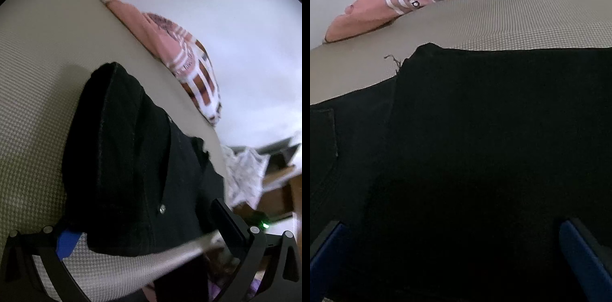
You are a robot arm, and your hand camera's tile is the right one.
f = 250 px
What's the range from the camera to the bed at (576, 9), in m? 0.243 m.
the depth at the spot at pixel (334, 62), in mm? 414 mm.
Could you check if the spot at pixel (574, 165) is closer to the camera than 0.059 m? No.
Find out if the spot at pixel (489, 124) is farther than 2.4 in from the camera Yes.
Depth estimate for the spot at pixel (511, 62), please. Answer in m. 0.172 m.
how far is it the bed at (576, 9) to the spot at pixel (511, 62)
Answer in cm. 16.6 cm.
